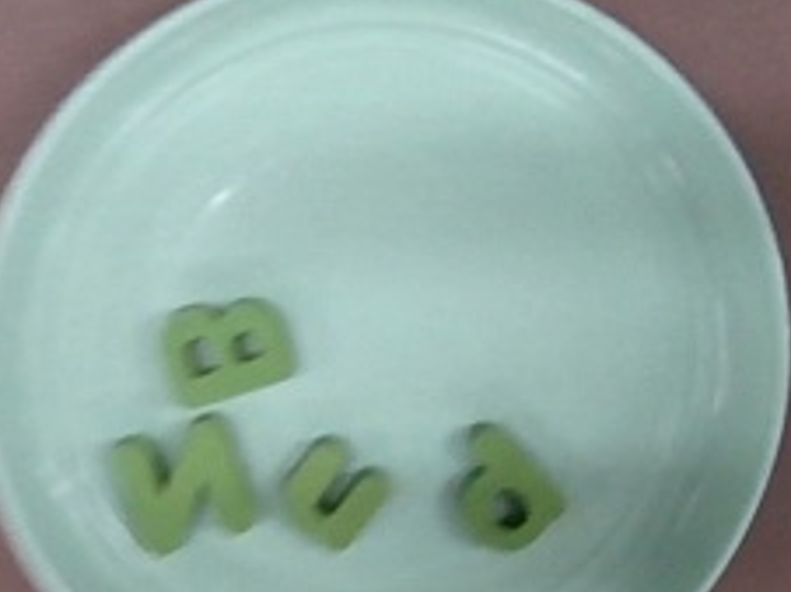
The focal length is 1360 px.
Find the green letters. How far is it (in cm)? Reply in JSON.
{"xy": [334, 457], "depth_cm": 35.4}
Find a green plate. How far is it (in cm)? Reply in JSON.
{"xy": [617, 152], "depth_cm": 34.2}
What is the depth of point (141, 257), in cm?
34.5
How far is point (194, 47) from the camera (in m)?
0.321
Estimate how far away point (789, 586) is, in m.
0.379
